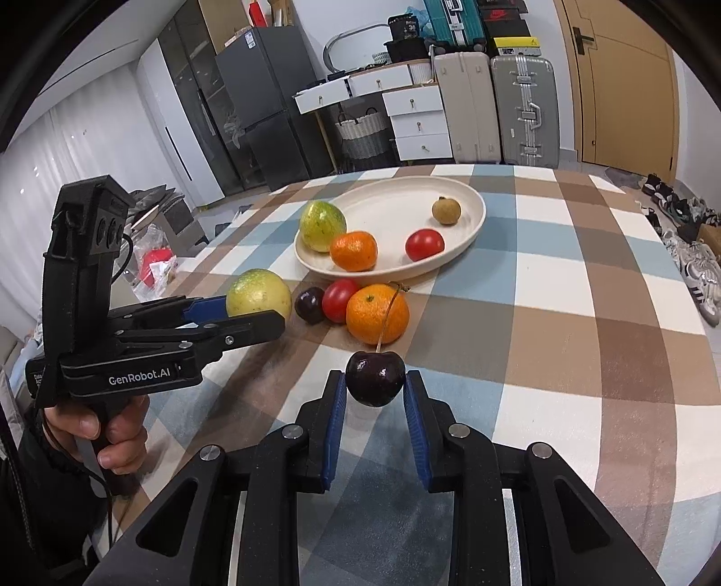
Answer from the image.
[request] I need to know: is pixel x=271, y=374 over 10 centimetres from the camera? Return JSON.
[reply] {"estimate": true}
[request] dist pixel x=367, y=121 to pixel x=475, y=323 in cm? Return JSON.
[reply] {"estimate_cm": 192.4}
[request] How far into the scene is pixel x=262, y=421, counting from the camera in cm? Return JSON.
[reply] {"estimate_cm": 18.1}
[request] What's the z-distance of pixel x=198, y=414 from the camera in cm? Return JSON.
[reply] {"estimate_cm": 19.8}
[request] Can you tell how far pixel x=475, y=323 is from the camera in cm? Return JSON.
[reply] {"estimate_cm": 19.5}
